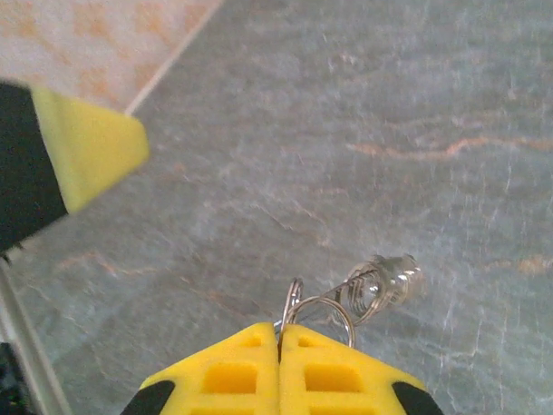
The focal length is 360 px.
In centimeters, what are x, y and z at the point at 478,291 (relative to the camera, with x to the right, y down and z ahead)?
(14.6, 6.1, 25.3)

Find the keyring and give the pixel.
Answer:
(321, 304)

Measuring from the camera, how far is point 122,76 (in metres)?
0.62

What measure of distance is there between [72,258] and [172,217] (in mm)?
167

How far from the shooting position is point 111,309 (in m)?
0.40

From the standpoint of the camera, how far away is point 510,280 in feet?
0.81

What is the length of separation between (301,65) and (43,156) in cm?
38.5

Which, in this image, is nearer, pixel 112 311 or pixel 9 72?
pixel 112 311

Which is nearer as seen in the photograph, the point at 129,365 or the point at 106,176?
the point at 106,176

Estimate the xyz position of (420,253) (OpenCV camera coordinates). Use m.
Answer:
(0.115, 0.037, 0.281)

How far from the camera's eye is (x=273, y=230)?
352 mm

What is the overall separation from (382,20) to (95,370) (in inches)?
19.77

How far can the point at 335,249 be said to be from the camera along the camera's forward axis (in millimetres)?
315

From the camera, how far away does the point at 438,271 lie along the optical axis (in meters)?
0.27

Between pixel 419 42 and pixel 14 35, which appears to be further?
pixel 14 35

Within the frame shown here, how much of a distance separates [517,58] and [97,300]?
0.51m

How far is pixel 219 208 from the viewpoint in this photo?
0.40 m

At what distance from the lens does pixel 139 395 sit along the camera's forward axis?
60 millimetres
